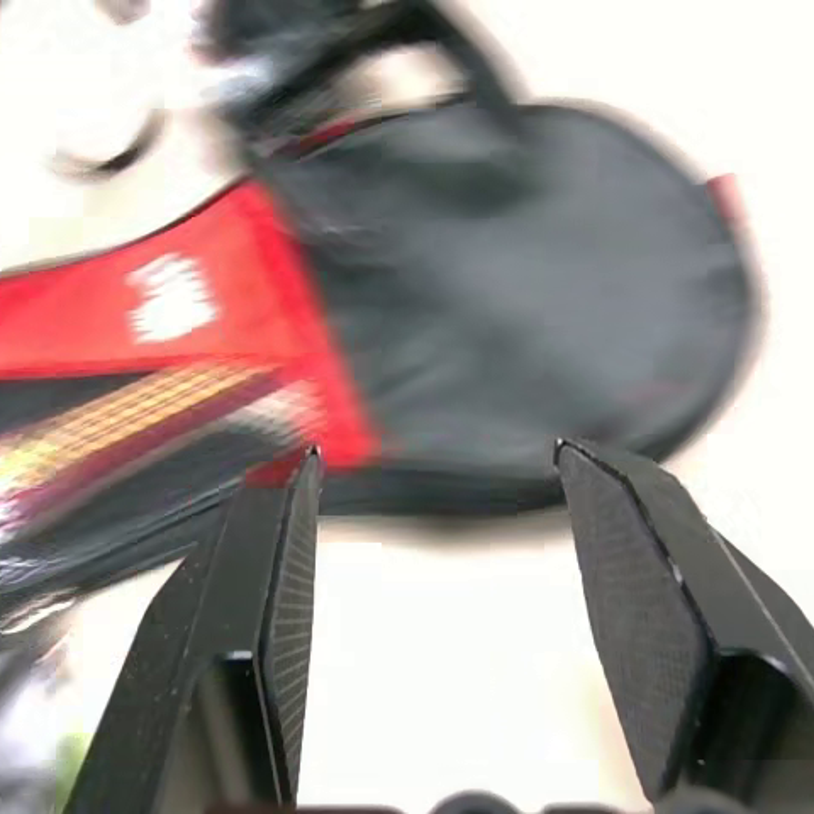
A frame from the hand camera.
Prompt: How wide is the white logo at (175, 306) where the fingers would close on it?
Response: around 2.5 cm

